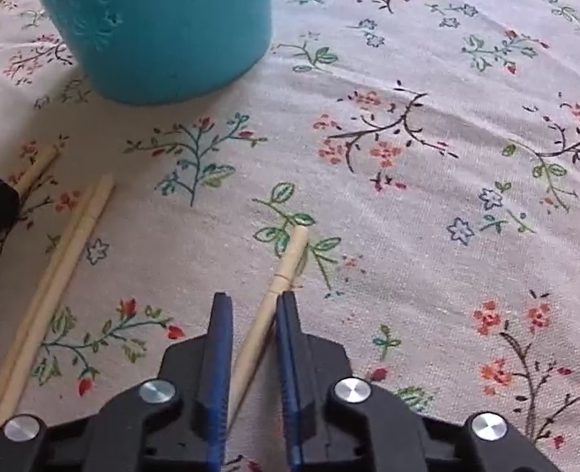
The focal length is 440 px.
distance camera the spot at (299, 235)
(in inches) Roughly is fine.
6 in
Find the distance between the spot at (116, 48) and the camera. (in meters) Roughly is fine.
0.15 m
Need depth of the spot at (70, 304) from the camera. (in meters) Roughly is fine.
0.14 m
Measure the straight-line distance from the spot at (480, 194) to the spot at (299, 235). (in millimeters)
67 mm
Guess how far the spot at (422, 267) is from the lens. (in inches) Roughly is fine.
5 in
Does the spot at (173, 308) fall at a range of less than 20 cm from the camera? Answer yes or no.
yes
